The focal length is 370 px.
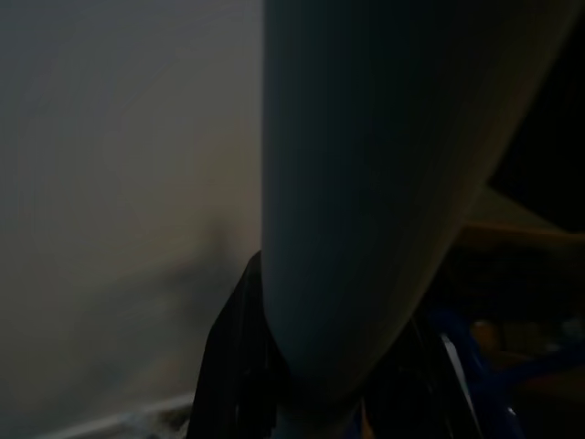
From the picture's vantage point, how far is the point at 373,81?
0.136 ft

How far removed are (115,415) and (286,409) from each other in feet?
2.42

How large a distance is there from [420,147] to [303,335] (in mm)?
35

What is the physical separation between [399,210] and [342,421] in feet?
0.18

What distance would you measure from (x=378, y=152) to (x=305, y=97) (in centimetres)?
1.1

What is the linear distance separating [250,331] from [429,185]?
0.131 ft

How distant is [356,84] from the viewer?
42 millimetres

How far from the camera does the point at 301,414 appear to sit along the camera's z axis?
75 mm

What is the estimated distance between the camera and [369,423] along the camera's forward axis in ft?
0.22

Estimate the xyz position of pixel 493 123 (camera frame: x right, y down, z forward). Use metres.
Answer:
(0.023, -0.011, 0.044)

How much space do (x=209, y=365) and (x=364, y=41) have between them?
0.181ft

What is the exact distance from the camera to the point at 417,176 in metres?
0.05

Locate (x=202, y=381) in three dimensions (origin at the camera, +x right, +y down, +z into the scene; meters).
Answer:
(-0.016, 0.028, 0.062)

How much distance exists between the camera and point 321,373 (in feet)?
0.21

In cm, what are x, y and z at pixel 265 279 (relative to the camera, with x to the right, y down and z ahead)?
(-0.5, 1.0, 6.3)

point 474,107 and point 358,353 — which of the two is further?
point 358,353

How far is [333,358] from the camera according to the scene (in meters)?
0.06

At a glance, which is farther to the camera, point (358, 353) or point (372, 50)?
point (358, 353)

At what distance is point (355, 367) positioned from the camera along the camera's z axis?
0.212 ft

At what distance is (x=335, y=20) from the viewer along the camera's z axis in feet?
0.13
